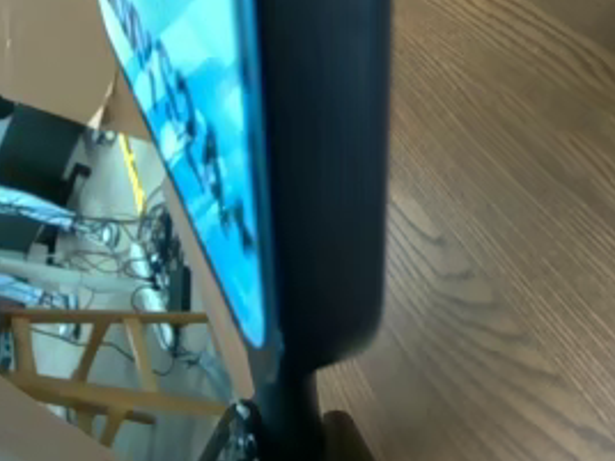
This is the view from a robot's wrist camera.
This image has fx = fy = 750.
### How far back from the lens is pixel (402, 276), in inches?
About 21.5 in

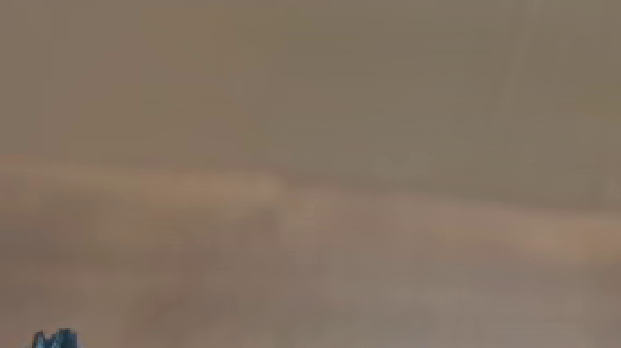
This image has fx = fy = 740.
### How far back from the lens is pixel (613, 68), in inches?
About 28.0 in

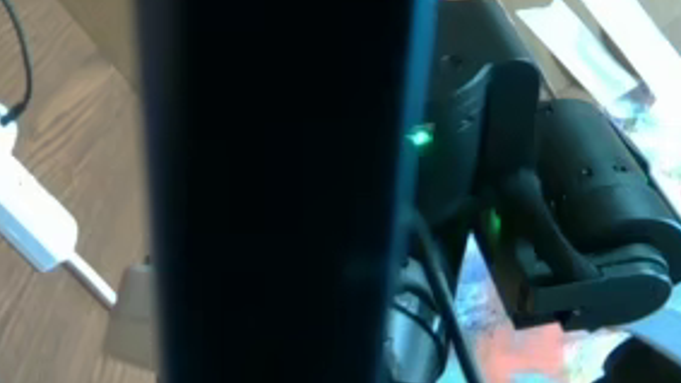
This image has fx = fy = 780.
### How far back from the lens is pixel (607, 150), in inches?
About 12.0 in

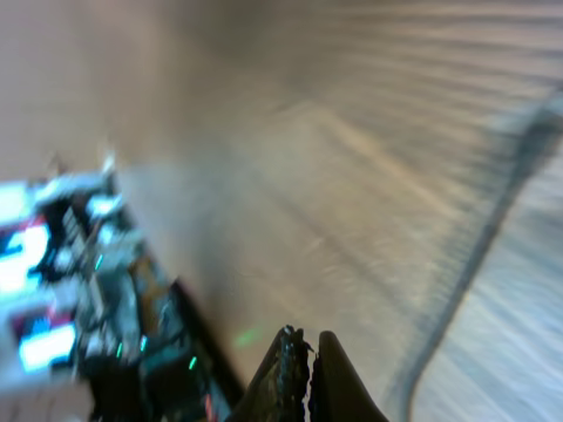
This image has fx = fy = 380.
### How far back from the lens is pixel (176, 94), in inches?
About 15.8 in

